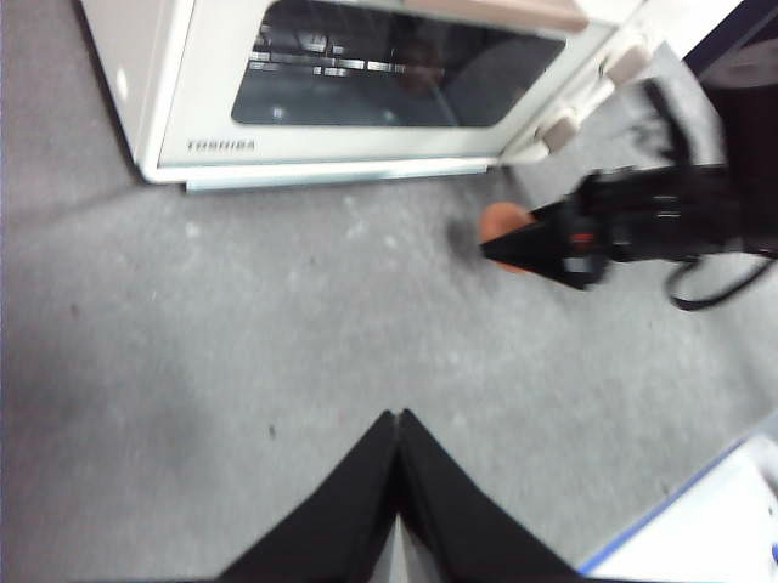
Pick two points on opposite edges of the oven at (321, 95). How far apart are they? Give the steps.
Physical size: about 37.5 cm
Opposite edges: (111, 95), (607, 95)
Apparent size = 607 - 111 = 496 px
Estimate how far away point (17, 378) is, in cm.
27.1
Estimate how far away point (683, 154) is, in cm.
35.5
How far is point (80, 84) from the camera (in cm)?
36.9
